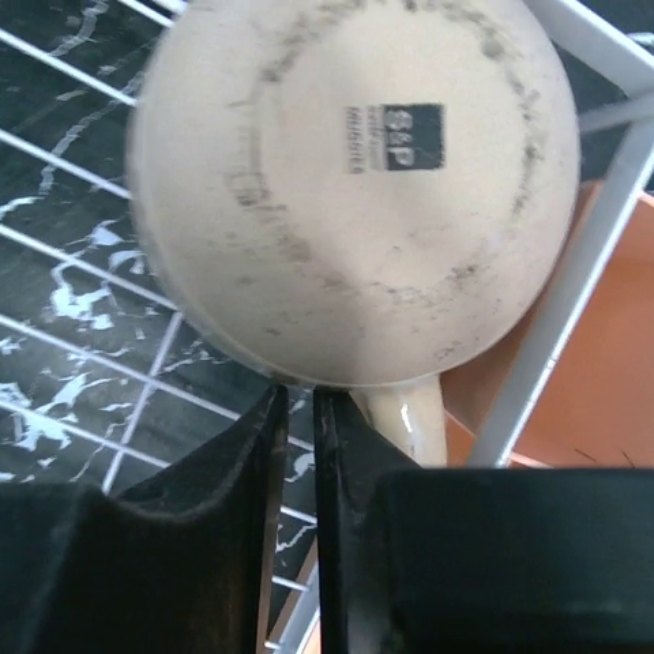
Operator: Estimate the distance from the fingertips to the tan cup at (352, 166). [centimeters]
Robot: 7.5 centimeters
